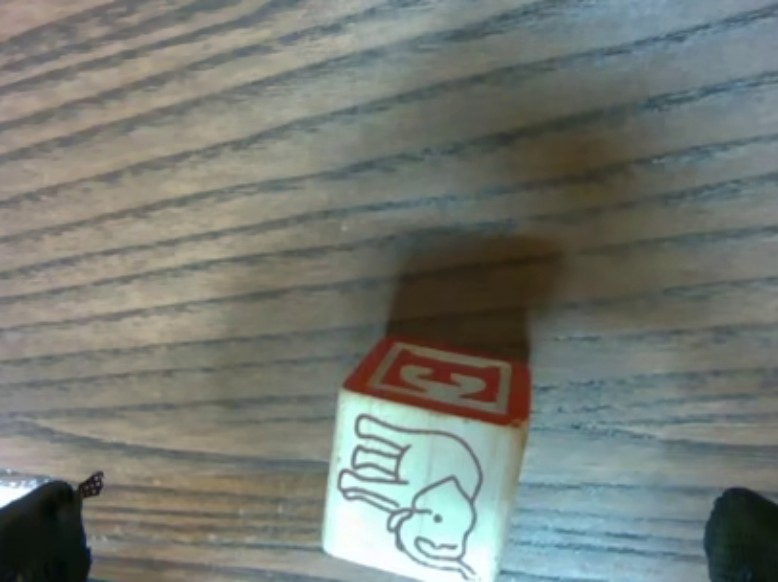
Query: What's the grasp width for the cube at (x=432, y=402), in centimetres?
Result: Probably around 2.9 centimetres.
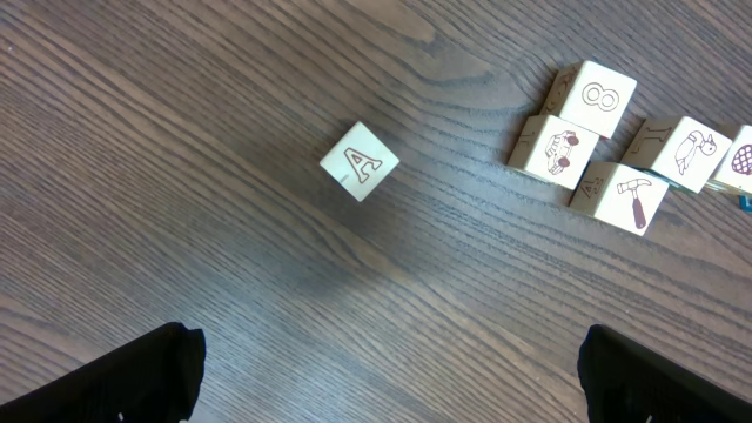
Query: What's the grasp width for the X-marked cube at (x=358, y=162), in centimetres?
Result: Probably around 3.0 centimetres.
